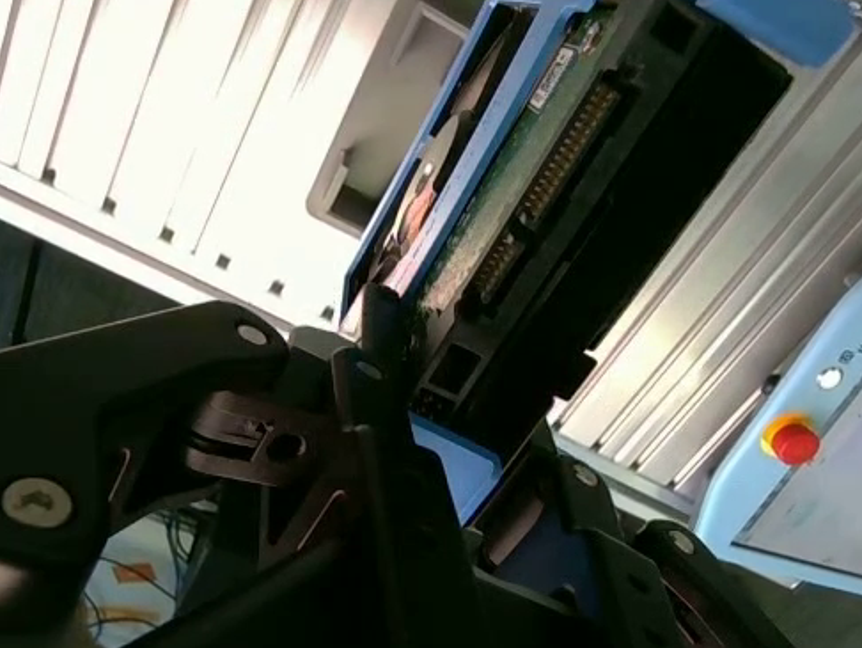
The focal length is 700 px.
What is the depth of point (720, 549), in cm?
56.2
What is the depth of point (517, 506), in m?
0.132
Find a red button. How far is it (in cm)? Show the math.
Pixel: (793, 442)
Endpoints: (780, 459), (810, 429)
Size in pixels = √((810 − 780)² + (459 − 429)²) = 42 px
Physical size ≈ 2.8 cm
Distance = focal length × physical size / size in pixels = 700 × 2.8 / 42 = 46.7 cm
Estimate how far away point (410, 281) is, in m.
0.161
